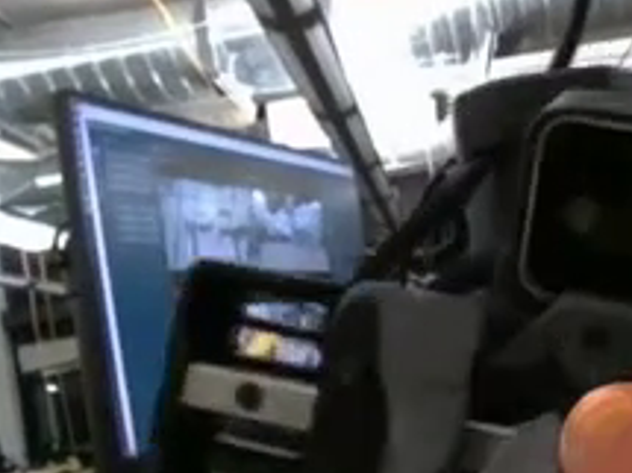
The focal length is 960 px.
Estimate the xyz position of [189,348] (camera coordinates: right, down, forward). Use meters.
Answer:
(-0.025, 0.024, 0.210)

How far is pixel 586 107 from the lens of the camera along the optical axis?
0.656 feet

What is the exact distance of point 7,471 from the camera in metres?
5.880

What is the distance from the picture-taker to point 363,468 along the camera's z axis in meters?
0.182

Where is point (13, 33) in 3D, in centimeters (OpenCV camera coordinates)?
(-132.3, -91.2, 472.9)

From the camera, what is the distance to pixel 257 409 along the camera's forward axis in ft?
0.680

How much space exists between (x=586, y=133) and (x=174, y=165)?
112.3 cm

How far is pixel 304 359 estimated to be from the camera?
20.6 cm

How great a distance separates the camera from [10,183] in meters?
5.978

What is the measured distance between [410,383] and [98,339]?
971 millimetres

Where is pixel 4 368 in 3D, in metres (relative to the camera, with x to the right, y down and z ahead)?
(-1.802, 0.799, 6.157)

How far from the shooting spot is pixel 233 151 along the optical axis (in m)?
1.430

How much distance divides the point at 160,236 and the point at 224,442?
1037mm

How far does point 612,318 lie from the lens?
201 millimetres

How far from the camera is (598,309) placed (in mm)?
202
